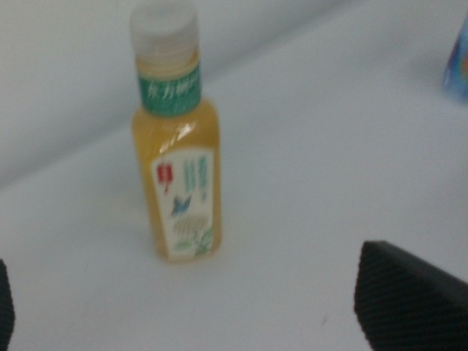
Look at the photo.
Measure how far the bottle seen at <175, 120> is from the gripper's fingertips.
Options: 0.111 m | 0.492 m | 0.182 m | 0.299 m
0.182 m
